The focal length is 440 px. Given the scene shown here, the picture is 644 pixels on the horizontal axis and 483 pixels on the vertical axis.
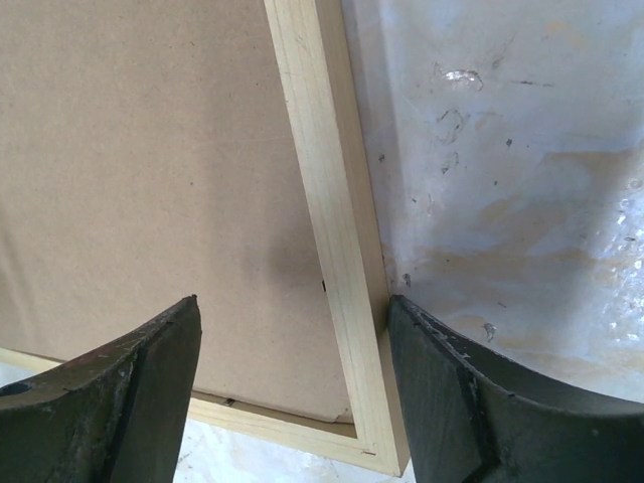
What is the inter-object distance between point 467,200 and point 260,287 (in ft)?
0.283

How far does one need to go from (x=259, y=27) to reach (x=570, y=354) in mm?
136

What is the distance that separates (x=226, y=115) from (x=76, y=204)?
0.368 ft

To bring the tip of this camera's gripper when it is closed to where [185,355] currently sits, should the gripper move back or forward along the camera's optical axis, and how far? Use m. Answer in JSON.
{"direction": "back", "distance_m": 0.024}

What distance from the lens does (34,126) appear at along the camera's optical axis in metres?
0.208

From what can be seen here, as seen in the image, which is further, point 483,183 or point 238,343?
point 238,343

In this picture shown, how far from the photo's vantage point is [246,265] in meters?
0.173

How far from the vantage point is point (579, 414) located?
49mm

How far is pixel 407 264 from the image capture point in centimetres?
14.4

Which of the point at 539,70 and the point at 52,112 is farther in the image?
the point at 52,112

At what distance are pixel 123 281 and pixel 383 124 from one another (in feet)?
0.517

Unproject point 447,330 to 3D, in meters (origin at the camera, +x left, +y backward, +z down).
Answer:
(-0.032, -0.112, 0.023)

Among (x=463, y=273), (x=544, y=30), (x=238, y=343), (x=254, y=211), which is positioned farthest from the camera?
(x=238, y=343)

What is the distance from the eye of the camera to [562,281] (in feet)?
0.404

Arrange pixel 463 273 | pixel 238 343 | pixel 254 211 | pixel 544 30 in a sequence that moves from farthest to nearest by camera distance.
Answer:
pixel 238 343, pixel 254 211, pixel 463 273, pixel 544 30

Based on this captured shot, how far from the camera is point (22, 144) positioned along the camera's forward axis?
0.218 metres

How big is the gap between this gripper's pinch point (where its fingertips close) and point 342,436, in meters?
0.063

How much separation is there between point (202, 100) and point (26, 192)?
146 millimetres

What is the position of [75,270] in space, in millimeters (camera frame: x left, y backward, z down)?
(137, -235, 16)

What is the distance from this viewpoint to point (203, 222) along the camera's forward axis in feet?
0.577

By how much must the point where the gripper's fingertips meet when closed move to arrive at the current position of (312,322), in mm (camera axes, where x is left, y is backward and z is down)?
(-6, -18, 10)

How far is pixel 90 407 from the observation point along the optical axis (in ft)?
0.226

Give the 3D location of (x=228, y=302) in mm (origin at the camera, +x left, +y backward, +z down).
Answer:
(40, -185, 26)

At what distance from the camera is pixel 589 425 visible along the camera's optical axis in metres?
0.047

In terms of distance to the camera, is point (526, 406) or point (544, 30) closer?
point (526, 406)

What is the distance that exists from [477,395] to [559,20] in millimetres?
87

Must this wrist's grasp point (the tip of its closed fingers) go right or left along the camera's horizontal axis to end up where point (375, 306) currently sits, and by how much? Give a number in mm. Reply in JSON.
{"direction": "right", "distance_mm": 27}
